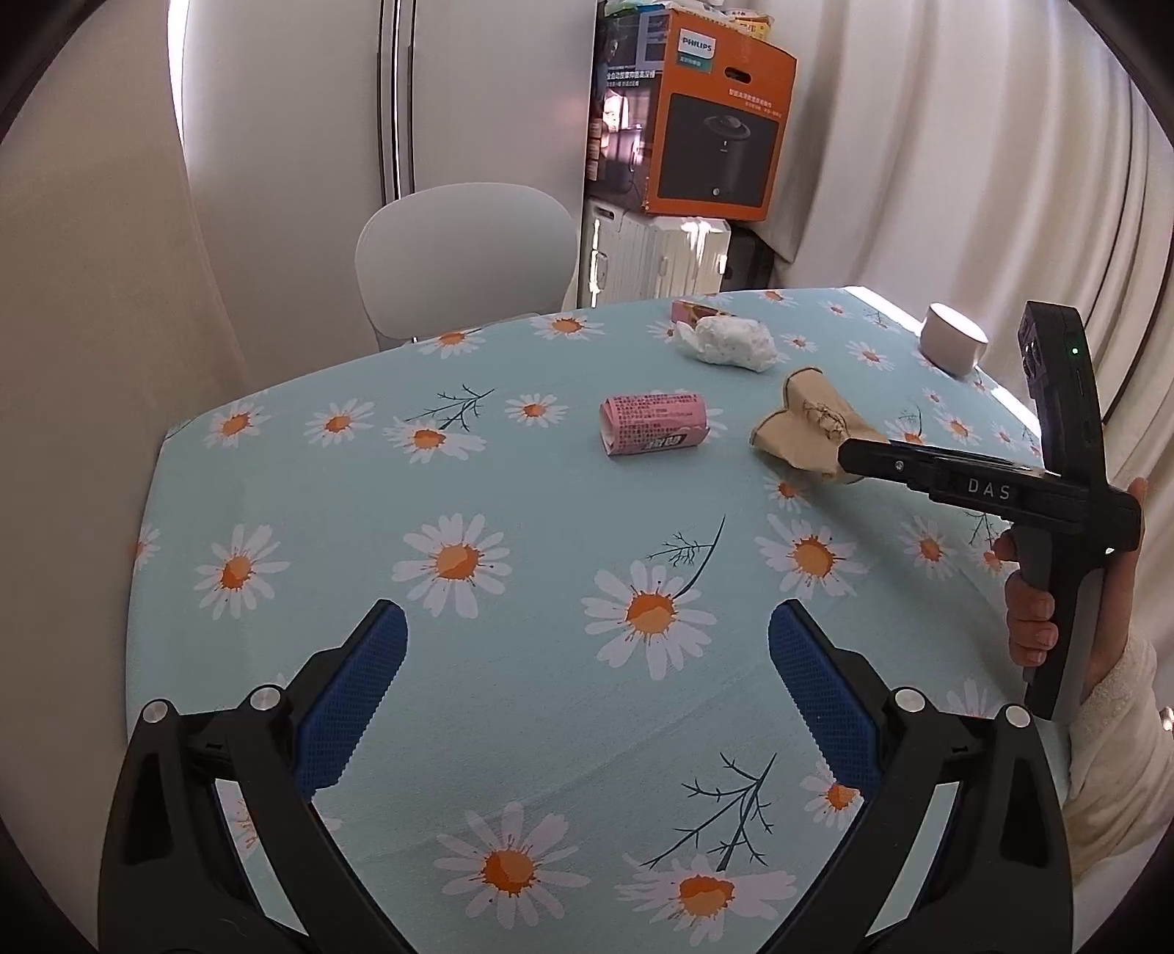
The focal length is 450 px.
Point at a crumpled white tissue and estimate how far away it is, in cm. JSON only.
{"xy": [731, 346], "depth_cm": 34.7}
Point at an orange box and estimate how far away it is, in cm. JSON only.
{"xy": [709, 140], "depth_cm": 81.4}
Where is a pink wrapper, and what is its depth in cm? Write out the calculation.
Pixel: (654, 426)
Edges: (651, 393), (656, 451)
Size in the image = √((656 - 651)² + (451 - 393)²) = 58 px
Real size ≈ 3.6 cm
Depth = focal length · real size / size in the image = 450 · 3.6 / 58 = 27.9 cm
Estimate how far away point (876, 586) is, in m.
0.220
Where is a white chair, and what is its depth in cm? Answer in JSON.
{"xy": [463, 257], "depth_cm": 67.9}
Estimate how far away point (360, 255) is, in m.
0.591
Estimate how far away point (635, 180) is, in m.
0.879
